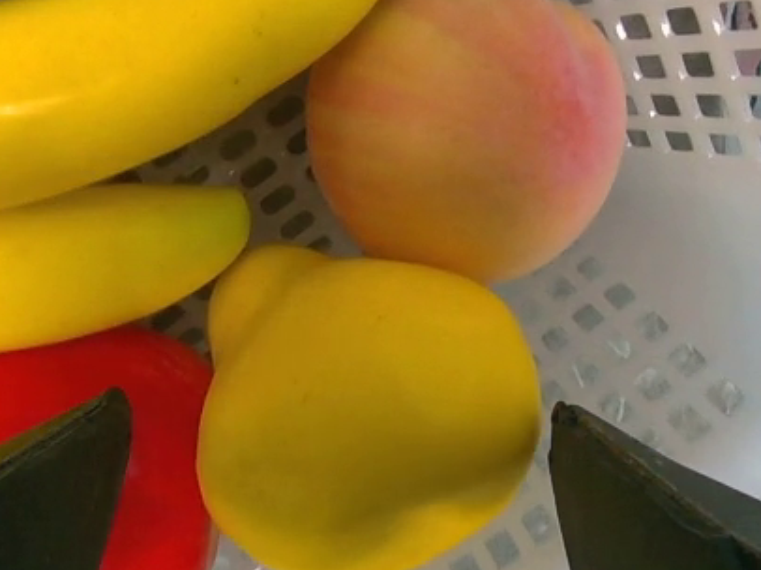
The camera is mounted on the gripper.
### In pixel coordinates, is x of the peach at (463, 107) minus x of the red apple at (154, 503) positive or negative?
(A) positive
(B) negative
(A)

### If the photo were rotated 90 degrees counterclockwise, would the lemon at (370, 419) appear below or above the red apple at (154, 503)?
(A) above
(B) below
(A)

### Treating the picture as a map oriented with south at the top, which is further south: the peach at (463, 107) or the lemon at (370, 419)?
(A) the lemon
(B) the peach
(B)

